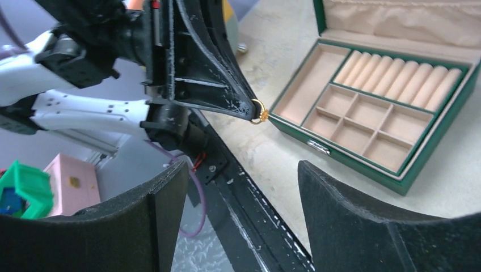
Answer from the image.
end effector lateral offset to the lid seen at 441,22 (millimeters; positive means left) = -237
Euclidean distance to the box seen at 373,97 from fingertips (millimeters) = 263
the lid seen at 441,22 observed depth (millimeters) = 291
